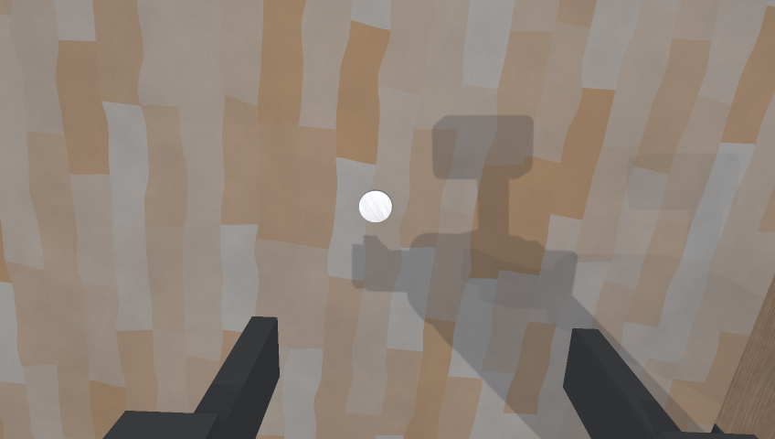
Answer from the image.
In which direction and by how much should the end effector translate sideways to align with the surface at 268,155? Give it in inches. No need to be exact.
3 in left.
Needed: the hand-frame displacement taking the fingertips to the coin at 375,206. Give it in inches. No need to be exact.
1 in left, 0 in up, 6 in forward.
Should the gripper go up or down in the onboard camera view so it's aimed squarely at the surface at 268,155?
Up.
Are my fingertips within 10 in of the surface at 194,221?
Yes.
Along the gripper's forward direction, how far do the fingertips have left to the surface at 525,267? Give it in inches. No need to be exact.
6 in.
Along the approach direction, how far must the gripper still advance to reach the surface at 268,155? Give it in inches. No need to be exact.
6 in.
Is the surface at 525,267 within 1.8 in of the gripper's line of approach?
No.
